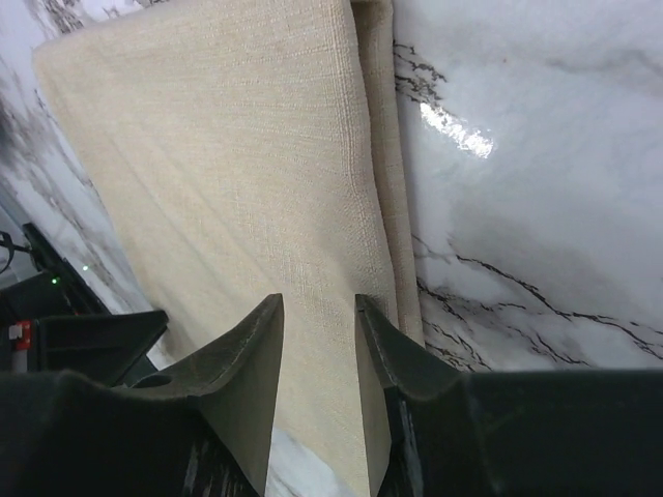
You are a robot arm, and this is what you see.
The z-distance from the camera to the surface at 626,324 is 110 millimetres.
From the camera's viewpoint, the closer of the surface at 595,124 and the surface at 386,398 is the surface at 386,398.
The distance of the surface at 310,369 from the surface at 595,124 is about 169 millimetres.
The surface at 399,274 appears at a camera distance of 149 millimetres.
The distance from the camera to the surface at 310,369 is 215 millimetres.
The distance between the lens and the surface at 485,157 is 115 millimetres.
